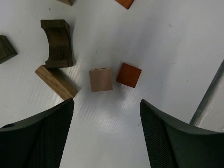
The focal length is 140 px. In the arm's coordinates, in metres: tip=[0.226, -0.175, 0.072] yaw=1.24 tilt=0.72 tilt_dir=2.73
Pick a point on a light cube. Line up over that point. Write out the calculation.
Light cube: pixel (100, 79)
Spot straight below the gripper: (105, 92)
Offset right in the image: about -0.006 m
Offset up in the image: about 0.019 m
Image right, in the arm's axes = (cos(yaw), sin(yaw)) = (cos(1.24), sin(1.24)) = (0.325, 0.946)
Image up, in the arm's axes = (-sin(yaw), cos(yaw)) = (-0.946, 0.325)
Move = offset right * image right + offset up * image up = -0.006 * (0.325, 0.946) + 0.019 * (-0.946, 0.325) = (-0.020, 0.000) m
New position = tip + move = (0.226, -0.175) + (-0.020, 0.000) = (0.206, -0.175) m
Length of the move = sqrt((-0.020)^2 + 0.000^2) = 0.02000 m
Lined up before the move (within 0.02 m)? 0.02000 >= 0.02, so no
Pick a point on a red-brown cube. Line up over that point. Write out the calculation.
Red-brown cube: pixel (129, 75)
Spot straight below the gripper: (105, 92)
Offset right in the image: about 0.035 m
Offset up in the image: about 0.024 m
Image right, in the arm's axes = (cos(yaw), sin(yaw)) = (cos(1.24), sin(1.24)) = (0.325, 0.946)
Image up, in the arm's axes = (-sin(yaw), cos(yaw)) = (-0.946, 0.325)
Move = offset right * image right + offset up * image up = 0.035 * (0.325, 0.946) + 0.024 * (-0.946, 0.325) = (-0.011, 0.041) m
New position = tip + move = (0.226, -0.175) + (-0.011, 0.041) = (0.215, -0.134) m
Length of the move = sqrt((-0.011)^2 + 0.041^2) = 0.042 m
Lined up before the move (within 0.02 m)? 0.042 >= 0.02, so no
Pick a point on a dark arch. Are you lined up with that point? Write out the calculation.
Dark arch: pixel (57, 43)
Spot straight below the gripper: (105, 92)
Offset right in the image: about -0.065 m
Offset up in the image: about 0.066 m
Image right, in the arm's axes = (cos(yaw), sin(yaw)) = (cos(1.24), sin(1.24)) = (0.325, 0.946)
Image up, in the arm's axes = (-sin(yaw), cos(yaw)) = (-0.946, 0.325)
Move = offset right * image right + offset up * image up = -0.065 * (0.325, 0.946) + 0.066 * (-0.946, 0.325) = (-0.084, -0.040) m
New position = tip + move = (0.226, -0.175) + (-0.084, -0.040) = (0.142, -0.215) m
Length of the move = sqrt((-0.084)^2 + (-0.040)^2) = 0.093 m
Lined up (within 0.02 m)? 0.093 >= 0.02, so no
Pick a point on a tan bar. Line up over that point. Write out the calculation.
Tan bar: pixel (56, 82)
Spot straight below the gripper: (105, 92)
Offset right in the image: about -0.065 m
Offset up in the image: about 0.016 m
Image right, in the arm's axes = (cos(yaw), sin(yaw)) = (cos(1.24), sin(1.24)) = (0.325, 0.946)
Image up, in the arm's axes = (-sin(yaw), cos(yaw)) = (-0.946, 0.325)
Move = offset right * image right + offset up * image up = -0.065 * (0.325, 0.946) + 0.016 * (-0.946, 0.325) = (-0.036, -0.056) m
New position = tip + move = (0.226, -0.175) + (-0.036, -0.056) = (0.190, -0.231) m
Length of the move = sqrt((-0.036)^2 + (-0.056)^2) = 0.067 m
Lined up before the move (within 0.02 m)? 0.067 >= 0.02, so no
